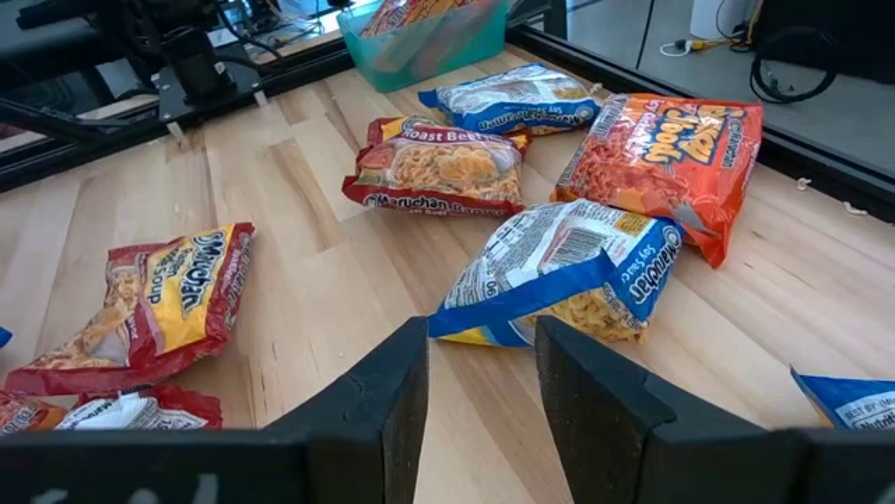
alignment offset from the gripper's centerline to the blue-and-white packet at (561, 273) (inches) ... 1.8 right, 1.1 down
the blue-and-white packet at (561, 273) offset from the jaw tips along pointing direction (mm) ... 102
